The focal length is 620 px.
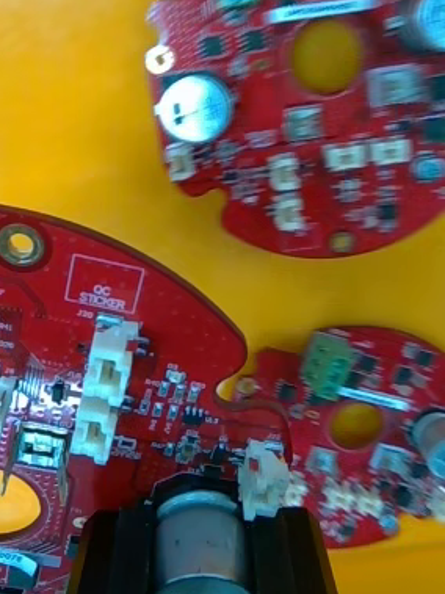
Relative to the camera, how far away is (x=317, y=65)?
0.511 ft

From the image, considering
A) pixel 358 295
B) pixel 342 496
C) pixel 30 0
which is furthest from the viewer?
pixel 342 496

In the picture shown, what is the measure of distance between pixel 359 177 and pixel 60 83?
0.279ft

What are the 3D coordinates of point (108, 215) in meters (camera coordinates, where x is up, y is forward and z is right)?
(0.024, 0.181, -0.034)

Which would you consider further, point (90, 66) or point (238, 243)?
point (238, 243)

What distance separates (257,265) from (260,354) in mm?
32

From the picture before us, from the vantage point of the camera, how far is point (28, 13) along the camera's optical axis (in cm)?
15.1

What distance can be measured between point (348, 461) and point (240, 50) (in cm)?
14.6

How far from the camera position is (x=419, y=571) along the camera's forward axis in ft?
0.848

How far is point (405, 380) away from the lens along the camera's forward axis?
0.213 meters

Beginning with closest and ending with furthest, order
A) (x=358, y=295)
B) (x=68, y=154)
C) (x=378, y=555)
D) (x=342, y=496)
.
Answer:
(x=68, y=154) < (x=358, y=295) < (x=342, y=496) < (x=378, y=555)

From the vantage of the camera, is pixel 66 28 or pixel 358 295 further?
pixel 358 295

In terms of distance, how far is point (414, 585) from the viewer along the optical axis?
25.5 cm

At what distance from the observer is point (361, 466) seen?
0.226m

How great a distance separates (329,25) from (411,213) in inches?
2.17

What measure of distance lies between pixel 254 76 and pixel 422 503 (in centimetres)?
16.6

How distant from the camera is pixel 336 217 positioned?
169mm

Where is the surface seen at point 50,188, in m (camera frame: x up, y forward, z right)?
(0.032, 0.177, -0.050)

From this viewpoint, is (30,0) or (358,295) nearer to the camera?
(30,0)

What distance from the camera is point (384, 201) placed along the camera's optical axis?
16.8 centimetres

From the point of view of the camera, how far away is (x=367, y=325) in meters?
0.205

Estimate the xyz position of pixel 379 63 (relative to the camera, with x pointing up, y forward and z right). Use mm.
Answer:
(60, 154, 41)

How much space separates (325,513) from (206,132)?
152 mm
